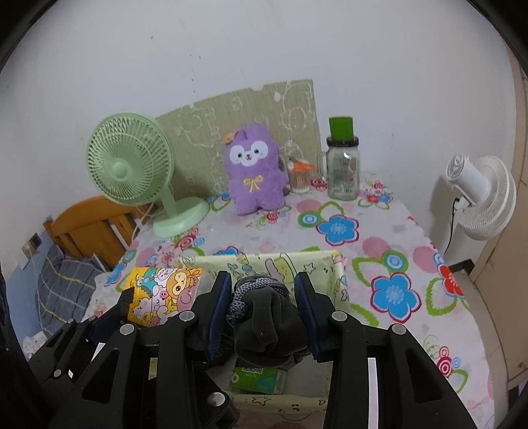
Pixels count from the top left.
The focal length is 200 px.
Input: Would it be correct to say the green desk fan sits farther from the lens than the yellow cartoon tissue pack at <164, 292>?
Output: yes
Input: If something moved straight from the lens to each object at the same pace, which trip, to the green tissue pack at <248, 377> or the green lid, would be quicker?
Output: the green tissue pack
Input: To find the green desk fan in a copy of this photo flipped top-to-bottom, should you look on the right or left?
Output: left
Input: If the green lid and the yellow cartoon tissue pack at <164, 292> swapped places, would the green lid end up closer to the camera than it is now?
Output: yes
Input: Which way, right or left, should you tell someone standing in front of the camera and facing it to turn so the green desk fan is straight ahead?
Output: right
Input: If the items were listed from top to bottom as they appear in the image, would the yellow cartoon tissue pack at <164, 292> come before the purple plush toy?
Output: no
